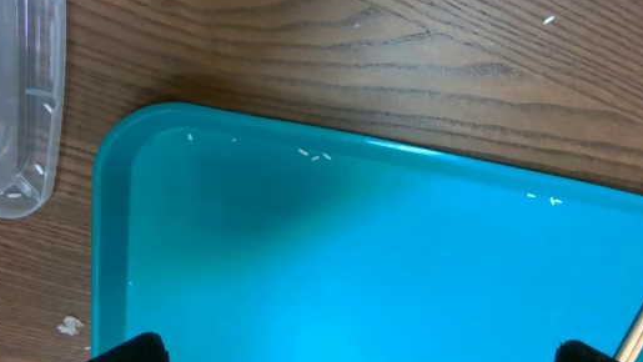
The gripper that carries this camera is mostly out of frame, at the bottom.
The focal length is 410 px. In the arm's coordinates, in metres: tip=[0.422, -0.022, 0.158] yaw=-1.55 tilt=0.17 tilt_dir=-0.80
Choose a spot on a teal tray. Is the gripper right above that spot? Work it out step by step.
Teal tray: at (365, 285)
Where the gripper would land: (327, 178)
Offset right in the picture ~ 0.023 m
Offset up in the picture ~ -0.075 m
Picture right, in the arm's axes = (cos(yaw), sin(yaw)) = (cos(-1.55), sin(-1.55)) = (0.021, -1.000)
Picture up, in the arm's axes = (-sin(yaw), cos(yaw)) = (1.000, 0.021)
Move = offset right * picture right + offset up * picture up = 0.023 * (0.021, -1.000) + (-0.075) * (1.000, 0.021) = (-0.075, -0.025) m
Goal = tip + move = (0.422, -0.022) + (-0.075, -0.025) = (0.347, -0.047) m
Distance to move = sqrt((-0.075)**2 + (-0.025)**2) = 0.079 m
Lined up (within 0.02 m)? 0.079 >= 0.02, so no
